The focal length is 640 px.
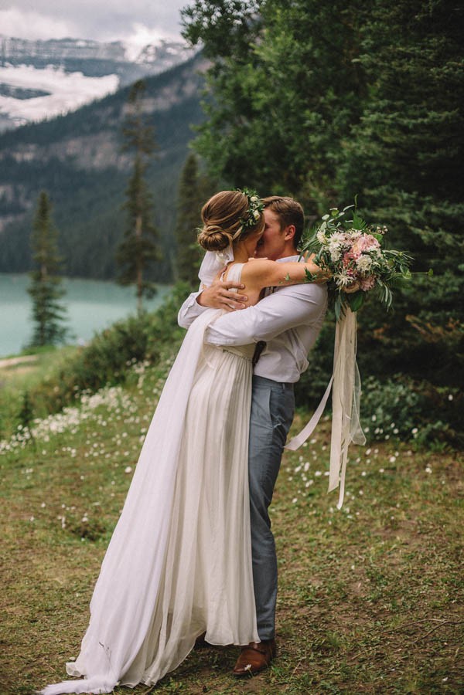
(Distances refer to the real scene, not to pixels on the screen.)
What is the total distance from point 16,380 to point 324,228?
21619 mm

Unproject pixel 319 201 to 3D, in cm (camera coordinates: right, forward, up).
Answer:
(140, 1016, 232)

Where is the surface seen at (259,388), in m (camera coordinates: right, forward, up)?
(0.16, 3.72, -0.24)

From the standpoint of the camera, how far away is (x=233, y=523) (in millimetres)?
3574

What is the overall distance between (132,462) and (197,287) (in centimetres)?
752

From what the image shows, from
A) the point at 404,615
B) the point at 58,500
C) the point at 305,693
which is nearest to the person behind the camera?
the point at 305,693

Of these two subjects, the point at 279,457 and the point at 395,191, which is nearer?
the point at 279,457

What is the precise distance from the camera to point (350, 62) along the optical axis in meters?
10.6

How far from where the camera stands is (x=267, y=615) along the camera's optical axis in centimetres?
364

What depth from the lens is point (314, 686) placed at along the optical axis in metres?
3.56

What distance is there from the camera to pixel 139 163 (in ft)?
128

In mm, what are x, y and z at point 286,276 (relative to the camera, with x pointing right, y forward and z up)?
(302, 3531, 392)

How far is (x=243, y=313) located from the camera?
3.54 m

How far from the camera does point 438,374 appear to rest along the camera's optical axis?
26.8 feet

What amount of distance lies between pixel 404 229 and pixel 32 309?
4442 cm

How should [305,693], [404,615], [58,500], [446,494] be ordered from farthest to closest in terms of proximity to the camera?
[58,500] → [446,494] → [404,615] → [305,693]

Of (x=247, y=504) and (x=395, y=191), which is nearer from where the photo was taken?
(x=247, y=504)

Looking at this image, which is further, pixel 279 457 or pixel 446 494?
pixel 446 494

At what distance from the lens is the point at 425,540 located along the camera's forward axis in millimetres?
5562

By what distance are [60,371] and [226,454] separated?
13.4 meters

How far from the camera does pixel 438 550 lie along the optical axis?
5340 millimetres

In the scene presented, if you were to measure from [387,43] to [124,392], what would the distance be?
8.20 m

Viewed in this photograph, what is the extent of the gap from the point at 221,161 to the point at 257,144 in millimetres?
823
